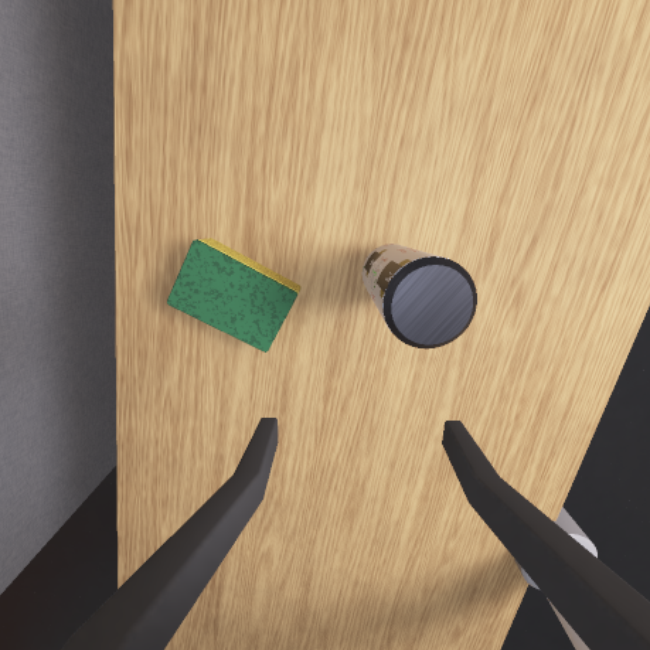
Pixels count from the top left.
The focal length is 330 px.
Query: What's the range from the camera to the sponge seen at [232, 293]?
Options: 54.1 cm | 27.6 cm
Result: 27.6 cm
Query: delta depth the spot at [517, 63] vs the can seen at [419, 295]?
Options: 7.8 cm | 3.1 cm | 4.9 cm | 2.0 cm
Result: 7.8 cm
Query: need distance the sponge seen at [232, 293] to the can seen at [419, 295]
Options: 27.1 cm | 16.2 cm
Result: 16.2 cm
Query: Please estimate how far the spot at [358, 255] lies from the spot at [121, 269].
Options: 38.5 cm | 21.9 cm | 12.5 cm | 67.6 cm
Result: 21.9 cm
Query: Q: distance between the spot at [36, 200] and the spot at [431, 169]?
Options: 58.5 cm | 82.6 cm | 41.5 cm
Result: 58.5 cm
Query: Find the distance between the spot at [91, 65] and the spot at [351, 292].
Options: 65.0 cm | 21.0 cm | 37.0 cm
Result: 65.0 cm
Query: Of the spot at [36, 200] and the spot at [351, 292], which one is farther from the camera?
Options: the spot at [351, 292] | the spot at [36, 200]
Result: the spot at [36, 200]
